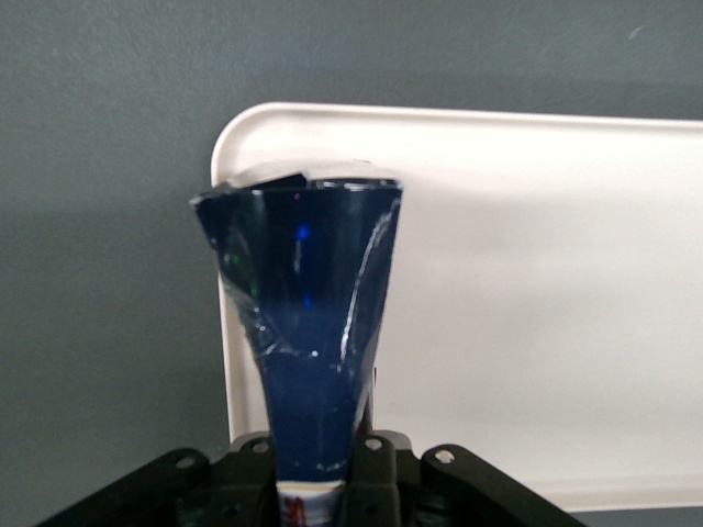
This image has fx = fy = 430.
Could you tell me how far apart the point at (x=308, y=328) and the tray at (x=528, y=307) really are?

about 17.5 centimeters

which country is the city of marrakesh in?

marrakesh is in morocco.

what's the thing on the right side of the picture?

it's a white tray with rounded corners and a raised rim.

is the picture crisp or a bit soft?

it's a bit soft and grainy rather than really crisp.

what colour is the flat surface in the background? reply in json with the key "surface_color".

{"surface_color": "grey"}

